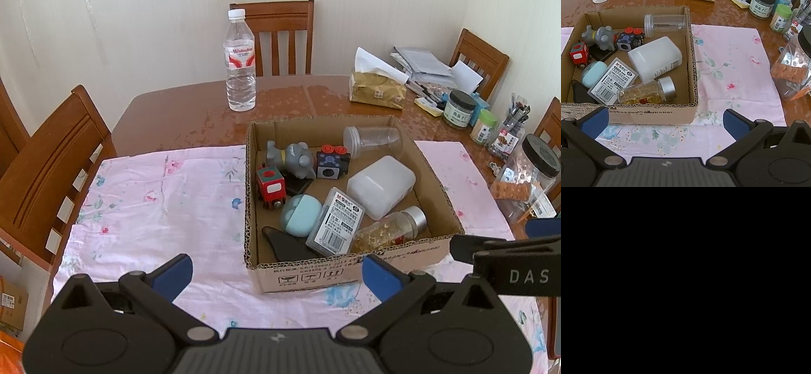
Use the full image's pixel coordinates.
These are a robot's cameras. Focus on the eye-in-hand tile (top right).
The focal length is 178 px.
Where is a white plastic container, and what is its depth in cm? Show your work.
Position in the image: (655, 57)
Edges: (634, 69), (677, 46)
Span in pixels = sqrt((677 - 634)**2 + (69 - 46)**2) = 49 px
Real span ~ 8.7 cm
Depth = focal length * real span / span in pixels = 178 * 8.7 / 49 = 31.6 cm
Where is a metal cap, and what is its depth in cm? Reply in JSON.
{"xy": [667, 88], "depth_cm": 27.9}
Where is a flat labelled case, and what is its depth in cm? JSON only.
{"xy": [615, 80], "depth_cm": 31.0}
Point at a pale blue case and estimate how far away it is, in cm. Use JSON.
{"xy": [594, 72], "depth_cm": 31.5}
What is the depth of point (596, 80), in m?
0.31
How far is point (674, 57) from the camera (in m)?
0.32
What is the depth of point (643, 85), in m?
0.29
